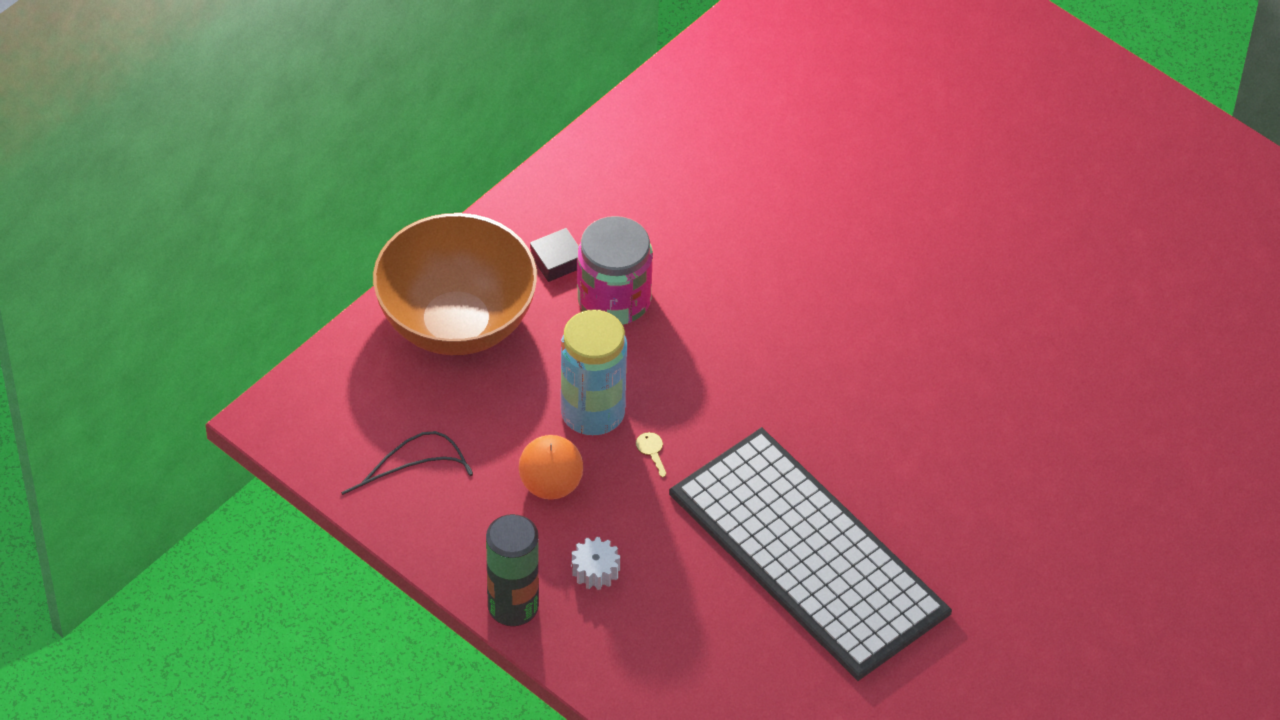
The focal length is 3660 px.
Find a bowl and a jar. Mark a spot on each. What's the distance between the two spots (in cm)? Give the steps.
Bowl: pixel (455, 283), depth ~ 404.4 cm
Jar: pixel (615, 268), depth ~ 394.2 cm
Gap in the image plane ~ 17.8 cm
Depth gap = 404.4 - 394.2 = 10.2 cm
Total distance = sqrt(gap in the image plane**2 + depth gap**2) = sqrt(17.8**2 + 10.2**2) = 20.5 cm
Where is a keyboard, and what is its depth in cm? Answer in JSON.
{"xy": [810, 553], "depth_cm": 382.3}
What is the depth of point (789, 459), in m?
3.899
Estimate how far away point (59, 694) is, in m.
4.597
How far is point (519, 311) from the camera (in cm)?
399.1
